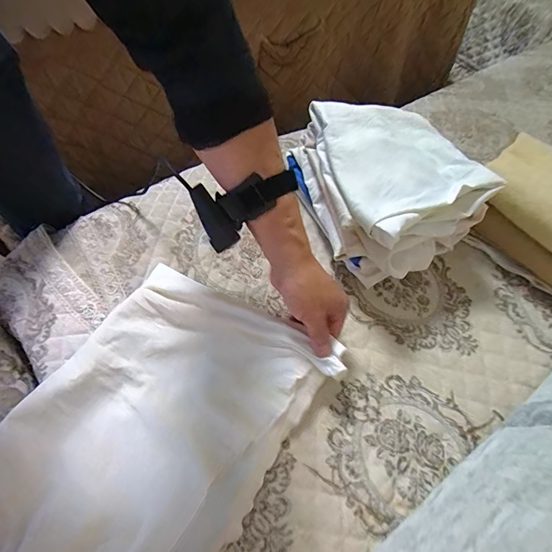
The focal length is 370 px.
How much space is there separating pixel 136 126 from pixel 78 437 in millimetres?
647

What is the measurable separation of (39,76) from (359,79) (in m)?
0.80

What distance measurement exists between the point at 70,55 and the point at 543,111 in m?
0.99

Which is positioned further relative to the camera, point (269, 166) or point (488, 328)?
point (488, 328)

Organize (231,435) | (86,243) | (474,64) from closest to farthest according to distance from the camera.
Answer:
(231,435) < (86,243) < (474,64)

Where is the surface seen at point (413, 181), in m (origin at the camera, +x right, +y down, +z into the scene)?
(0.170, -0.117, 0.459)

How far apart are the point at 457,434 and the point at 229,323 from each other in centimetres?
28.9

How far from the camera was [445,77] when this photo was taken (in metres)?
1.26

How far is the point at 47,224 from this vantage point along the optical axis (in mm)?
598

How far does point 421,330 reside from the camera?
49.5 cm

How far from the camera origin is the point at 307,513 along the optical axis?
14.51 inches

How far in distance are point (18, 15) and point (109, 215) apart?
0.33 m

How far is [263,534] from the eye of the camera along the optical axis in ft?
1.16

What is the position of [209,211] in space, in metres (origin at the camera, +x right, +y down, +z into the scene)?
(-0.067, -0.065, 0.375)

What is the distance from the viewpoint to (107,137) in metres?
0.79

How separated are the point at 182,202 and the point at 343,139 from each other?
261mm

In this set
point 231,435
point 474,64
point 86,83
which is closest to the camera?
point 231,435

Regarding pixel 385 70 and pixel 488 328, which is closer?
pixel 488 328

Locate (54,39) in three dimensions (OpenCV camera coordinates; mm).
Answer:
(-355, -379, 596)

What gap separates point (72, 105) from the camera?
698 millimetres

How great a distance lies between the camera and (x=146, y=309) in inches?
17.09

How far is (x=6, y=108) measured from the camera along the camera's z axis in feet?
1.47

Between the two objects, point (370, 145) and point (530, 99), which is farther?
point (530, 99)
